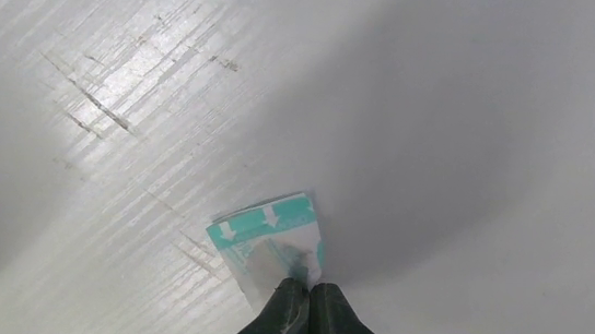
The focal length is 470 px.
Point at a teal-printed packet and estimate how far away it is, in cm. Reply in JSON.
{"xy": [265, 237], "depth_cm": 14.9}
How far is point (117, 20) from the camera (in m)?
0.121
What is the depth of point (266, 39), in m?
0.126
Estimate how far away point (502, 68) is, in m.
0.132
